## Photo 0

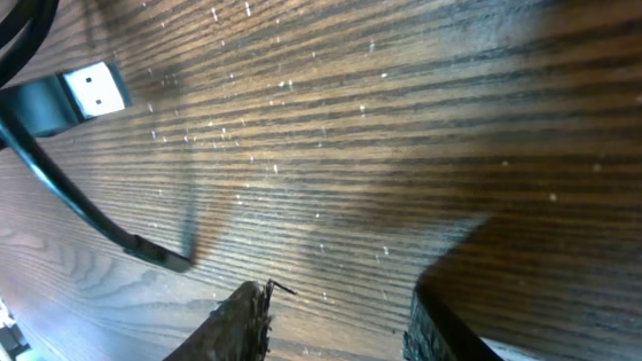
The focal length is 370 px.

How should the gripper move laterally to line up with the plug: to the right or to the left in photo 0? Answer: left
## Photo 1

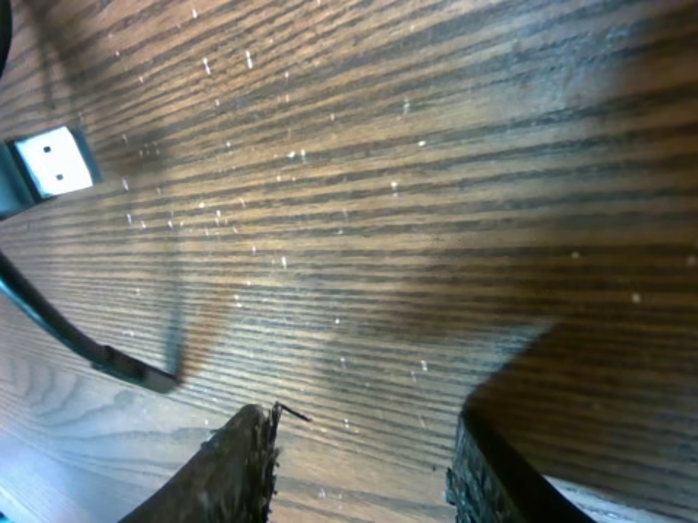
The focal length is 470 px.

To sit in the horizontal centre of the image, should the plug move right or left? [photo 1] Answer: right
